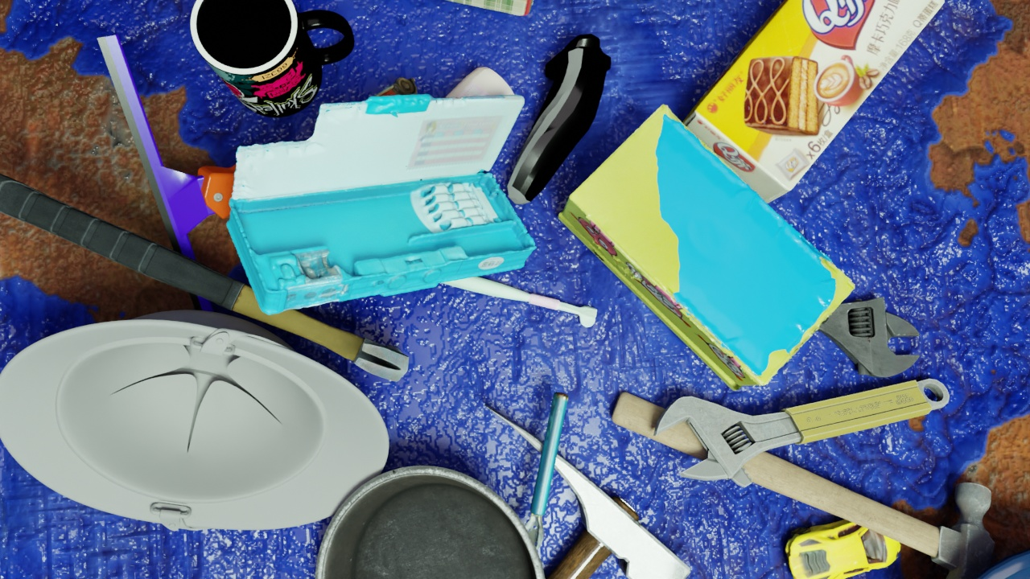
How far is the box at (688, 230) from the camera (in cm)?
62.3
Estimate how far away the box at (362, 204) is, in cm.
54.7
